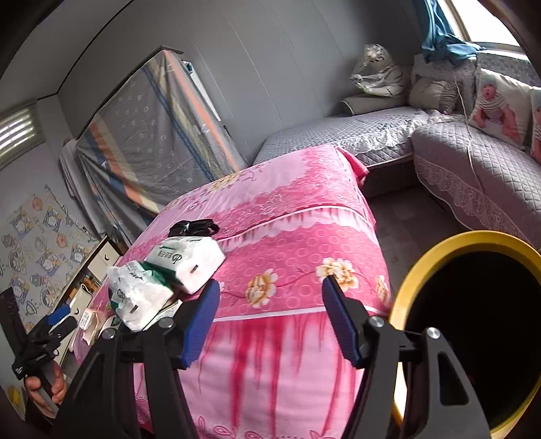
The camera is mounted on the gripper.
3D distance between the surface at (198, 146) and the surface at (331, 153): 121.3 centimetres
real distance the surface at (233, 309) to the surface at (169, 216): 55.4 centimetres
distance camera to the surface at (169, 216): 66.8 centimetres
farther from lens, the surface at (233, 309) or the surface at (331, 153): the surface at (331, 153)
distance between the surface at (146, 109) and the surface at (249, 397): 183.7 centimetres
